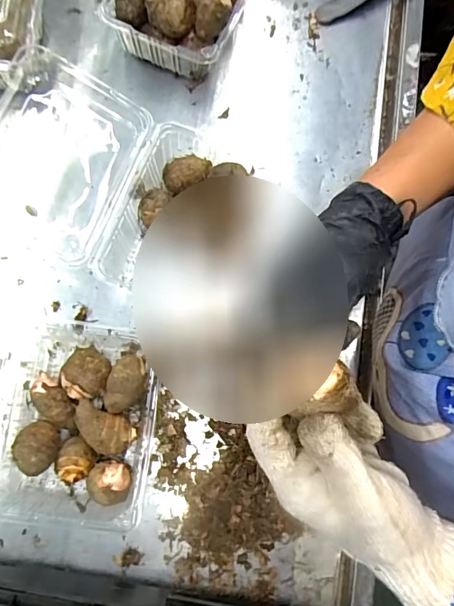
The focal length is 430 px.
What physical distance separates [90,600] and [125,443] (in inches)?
4.91

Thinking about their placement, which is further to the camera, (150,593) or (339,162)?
(339,162)

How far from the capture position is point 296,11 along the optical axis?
0.54 meters

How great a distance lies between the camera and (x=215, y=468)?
1.302 ft

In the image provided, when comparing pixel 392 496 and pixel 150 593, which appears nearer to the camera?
pixel 392 496

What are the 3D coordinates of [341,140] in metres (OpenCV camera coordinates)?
(0.124, -0.177, 0.501)

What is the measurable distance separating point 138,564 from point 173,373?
180 mm

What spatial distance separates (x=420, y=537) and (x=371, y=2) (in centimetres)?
57.4

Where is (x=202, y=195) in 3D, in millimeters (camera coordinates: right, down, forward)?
(-26, -104, 429)

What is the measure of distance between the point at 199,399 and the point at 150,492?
10.1cm

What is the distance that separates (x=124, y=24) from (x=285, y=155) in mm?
210

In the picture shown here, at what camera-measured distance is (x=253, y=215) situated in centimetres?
45.2

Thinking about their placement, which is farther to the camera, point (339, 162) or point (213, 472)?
point (339, 162)

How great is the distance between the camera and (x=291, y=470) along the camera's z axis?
0.23 m

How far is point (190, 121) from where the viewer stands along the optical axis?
49.7cm

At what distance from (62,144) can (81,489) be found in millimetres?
345

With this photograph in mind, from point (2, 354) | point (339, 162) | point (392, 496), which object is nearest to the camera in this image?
point (392, 496)

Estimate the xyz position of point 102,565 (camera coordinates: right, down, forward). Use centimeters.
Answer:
(-11.8, 24.7, 37.6)

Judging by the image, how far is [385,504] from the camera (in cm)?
21.7

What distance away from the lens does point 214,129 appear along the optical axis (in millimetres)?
496

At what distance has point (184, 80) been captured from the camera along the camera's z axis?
50.5cm

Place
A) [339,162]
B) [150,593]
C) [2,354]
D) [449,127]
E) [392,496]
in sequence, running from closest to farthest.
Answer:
1. [392,496]
2. [449,127]
3. [150,593]
4. [2,354]
5. [339,162]

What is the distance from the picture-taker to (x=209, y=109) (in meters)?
0.50
